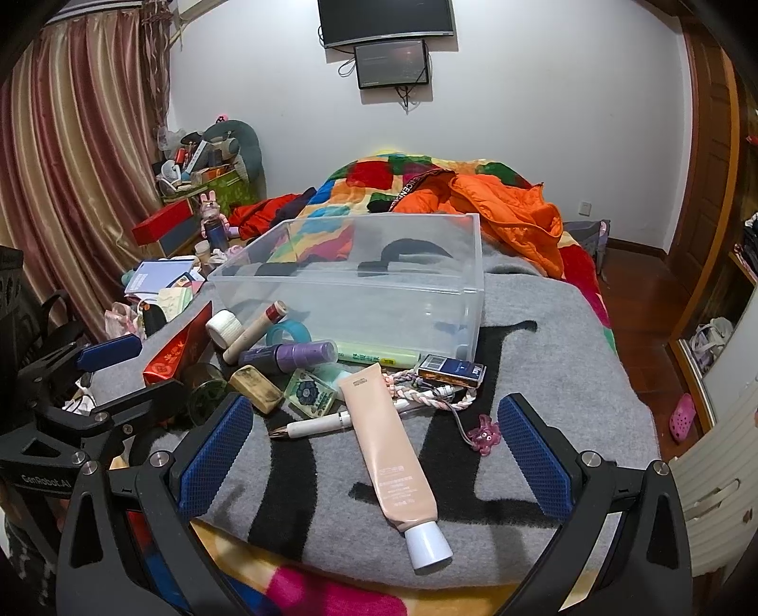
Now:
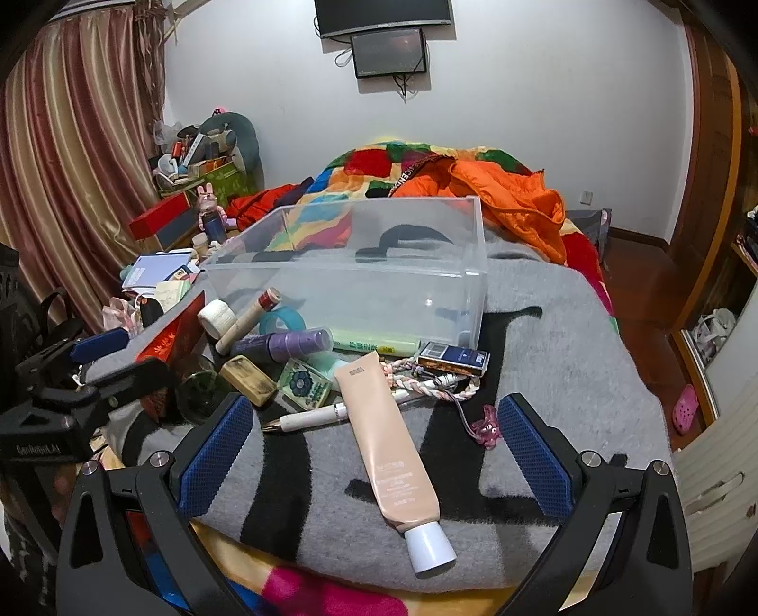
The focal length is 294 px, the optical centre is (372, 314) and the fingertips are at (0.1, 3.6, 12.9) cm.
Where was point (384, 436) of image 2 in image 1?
[385, 442]
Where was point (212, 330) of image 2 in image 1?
[219, 339]
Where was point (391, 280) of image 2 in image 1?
[391, 295]
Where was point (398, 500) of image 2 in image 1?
[398, 501]
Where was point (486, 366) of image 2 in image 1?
[482, 378]
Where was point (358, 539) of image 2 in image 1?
[360, 538]
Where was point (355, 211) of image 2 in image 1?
[357, 225]
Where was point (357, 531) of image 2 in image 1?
[360, 530]
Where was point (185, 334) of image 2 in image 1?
[193, 343]
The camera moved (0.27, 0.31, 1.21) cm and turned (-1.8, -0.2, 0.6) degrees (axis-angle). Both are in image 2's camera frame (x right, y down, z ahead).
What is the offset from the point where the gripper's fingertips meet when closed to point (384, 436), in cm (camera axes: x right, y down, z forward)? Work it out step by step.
In image 1: (385, 442)
Lens distortion: small
Corrected for the turn = (385, 442) rotated by (1.8, 0.2, -0.6) degrees = (387, 431)
Shift in y = 431 - 436 = -5 px, too small to triangulate
Depth by eye ≈ 15.6 cm
Right of the camera ≈ 0.6 cm
Down from the camera ≈ 6.9 cm
Offset = (right, down, depth) - fingertips = (0.6, 6.9, 15.6) - (0.1, 3.6, 12.9) = (0.5, 3.3, 2.7) cm
Between the fingers? no
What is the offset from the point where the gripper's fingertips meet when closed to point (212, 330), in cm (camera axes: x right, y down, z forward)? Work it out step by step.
In image 1: (219, 339)
Lens distortion: too large to triangulate
Depth by eye ≈ 24.7 cm
Right of the camera ≈ -15.1 cm
Down from the camera ≈ 1.5 cm
Offset = (right, down, depth) - fingertips = (-15.1, 1.5, 24.7) - (0.1, 3.6, 12.9) = (-15.2, -2.1, 11.8) cm
Between the fingers? no
